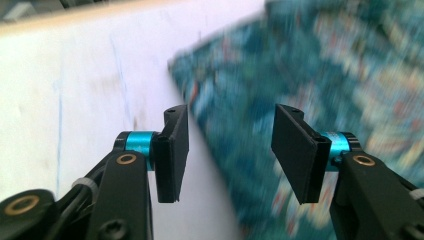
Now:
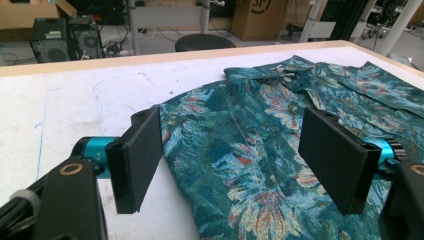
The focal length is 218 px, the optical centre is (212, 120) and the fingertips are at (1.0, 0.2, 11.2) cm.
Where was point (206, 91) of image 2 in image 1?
[243, 34]
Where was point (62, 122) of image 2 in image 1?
[80, 80]
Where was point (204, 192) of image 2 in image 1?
[243, 167]
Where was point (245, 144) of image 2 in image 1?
[296, 95]
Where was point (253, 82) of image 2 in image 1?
[304, 16]
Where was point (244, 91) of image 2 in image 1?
[292, 29]
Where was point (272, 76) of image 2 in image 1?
[330, 4]
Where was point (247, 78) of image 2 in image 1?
[296, 11]
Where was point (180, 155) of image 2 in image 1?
[213, 117]
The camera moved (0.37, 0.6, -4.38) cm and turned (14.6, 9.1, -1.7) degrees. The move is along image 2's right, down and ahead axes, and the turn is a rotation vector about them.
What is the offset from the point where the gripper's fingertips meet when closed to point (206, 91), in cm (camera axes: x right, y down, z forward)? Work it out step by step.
In image 1: (243, 34)
Lens distortion: small
With the camera's turn undone = (243, 34) rotated by (-14.6, -9.1, 1.7) degrees = (209, 94)
Disparity in x = 209 − 206 = 3 px, too small to triangulate
Depth by eye ≈ 28.4 cm
Right of the camera = (x − centre x) × depth ÷ focal length = (206 − 212) × 28.4 ÷ 218 = -0.8 cm
Down from the camera = (y − centre y) × depth ÷ focal length = (91 − 120) × 28.4 ÷ 218 = -3.8 cm
Offset = (right, down, depth) − fingertips = (-0.8, -3.8, 28.4) − (1.0, 0.2, 11.2) = (-1.8, -4.0, 17.2) cm
Between the fingers? no
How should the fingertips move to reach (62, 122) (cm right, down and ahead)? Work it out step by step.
In image 1: (80, 80)
Lens distortion: small
With the camera's turn undone = (80, 80) rotated by (-14.6, -9.1, 1.7) degrees = (31, 130)
Disparity in x = 31 − 62 = -31 px
Pixels from centre = 31 − 212 = -181 px
Depth = (focal length × move right − pixels from centre × move ahead) ÷ disparity = (218 × 0.37 − (-181) × (-4.38)) ÷ (-31) = (80.66 − 792.78) ÷ (-31) = -712.12 ÷ (-31) = 23.0 cm
Right of the camera ≈ -16.0 cm
Down from the camera ≈ 0.3 cm
Offset = (right, down, depth) − fingertips = (-16.0, 0.3, 23.0) − (1.0, 0.2, 11.2) = (-17.0, 0.1, 11.8) cm
Between the fingers? no
